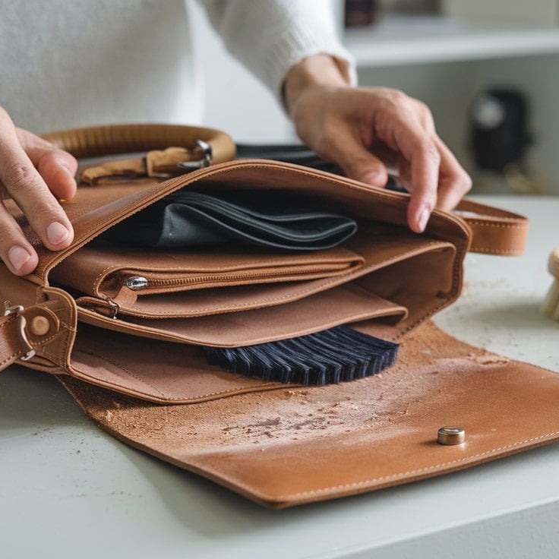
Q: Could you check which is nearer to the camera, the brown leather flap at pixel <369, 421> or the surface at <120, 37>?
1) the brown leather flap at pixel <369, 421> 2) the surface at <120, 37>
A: 1
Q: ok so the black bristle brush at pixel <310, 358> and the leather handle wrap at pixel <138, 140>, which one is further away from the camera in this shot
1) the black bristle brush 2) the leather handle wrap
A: 2
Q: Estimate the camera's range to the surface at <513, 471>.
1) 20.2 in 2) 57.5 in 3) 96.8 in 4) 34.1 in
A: 4
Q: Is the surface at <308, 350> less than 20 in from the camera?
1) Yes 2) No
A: 2
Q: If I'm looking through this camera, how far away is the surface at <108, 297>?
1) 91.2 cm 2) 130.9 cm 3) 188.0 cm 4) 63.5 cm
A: 1
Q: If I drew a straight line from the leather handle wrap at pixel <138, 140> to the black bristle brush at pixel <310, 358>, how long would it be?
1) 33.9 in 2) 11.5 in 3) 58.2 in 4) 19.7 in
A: 2
